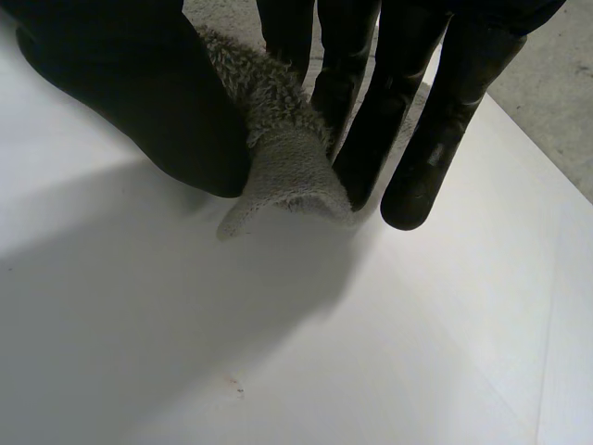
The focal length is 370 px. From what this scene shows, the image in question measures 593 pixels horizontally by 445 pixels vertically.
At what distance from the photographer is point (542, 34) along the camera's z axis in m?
0.54

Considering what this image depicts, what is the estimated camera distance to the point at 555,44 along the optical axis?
1.755ft

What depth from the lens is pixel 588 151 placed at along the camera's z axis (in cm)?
55.7

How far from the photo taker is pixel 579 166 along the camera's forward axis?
570mm

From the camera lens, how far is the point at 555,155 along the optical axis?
22.92 inches

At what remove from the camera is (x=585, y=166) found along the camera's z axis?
565 mm

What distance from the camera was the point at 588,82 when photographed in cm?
52.9

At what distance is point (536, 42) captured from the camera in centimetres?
54.6

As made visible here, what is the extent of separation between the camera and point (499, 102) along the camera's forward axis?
59.8 centimetres
